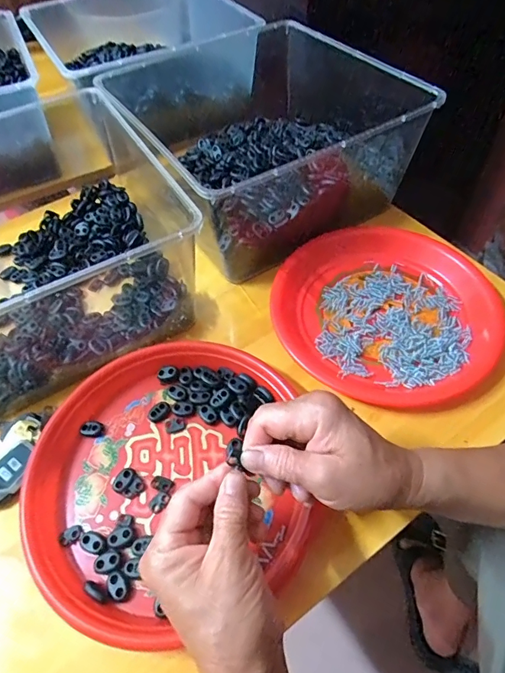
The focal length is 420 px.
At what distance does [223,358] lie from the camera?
415 mm

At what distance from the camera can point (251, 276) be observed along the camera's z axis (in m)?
0.491

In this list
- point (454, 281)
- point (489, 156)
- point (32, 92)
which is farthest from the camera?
point (489, 156)

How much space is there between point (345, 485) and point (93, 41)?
959 mm

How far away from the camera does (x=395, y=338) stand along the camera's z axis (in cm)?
43.5

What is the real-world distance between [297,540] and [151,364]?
0.210 metres

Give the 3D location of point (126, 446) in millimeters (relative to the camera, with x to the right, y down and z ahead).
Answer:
(-115, 100, 388)

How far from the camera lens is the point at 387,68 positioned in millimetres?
499

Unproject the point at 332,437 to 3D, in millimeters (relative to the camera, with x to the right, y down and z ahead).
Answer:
(49, 61, 257)

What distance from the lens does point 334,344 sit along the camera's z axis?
17.18 inches

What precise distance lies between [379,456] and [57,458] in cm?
27.7

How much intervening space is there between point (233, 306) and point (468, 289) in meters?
0.259

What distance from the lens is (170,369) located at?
422 mm

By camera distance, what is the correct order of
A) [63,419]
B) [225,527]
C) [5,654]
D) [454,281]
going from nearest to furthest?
[225,527], [5,654], [63,419], [454,281]

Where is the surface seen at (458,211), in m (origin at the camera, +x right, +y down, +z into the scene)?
(0.577, -0.350, 1.175)

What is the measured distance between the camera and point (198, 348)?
42.1 centimetres

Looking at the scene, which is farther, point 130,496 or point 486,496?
point 130,496

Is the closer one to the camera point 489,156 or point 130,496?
point 130,496

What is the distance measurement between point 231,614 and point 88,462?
0.705ft

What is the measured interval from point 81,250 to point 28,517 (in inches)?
12.38

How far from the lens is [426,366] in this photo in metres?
0.412

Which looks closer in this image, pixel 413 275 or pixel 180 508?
pixel 180 508

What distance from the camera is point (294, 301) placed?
0.466 m
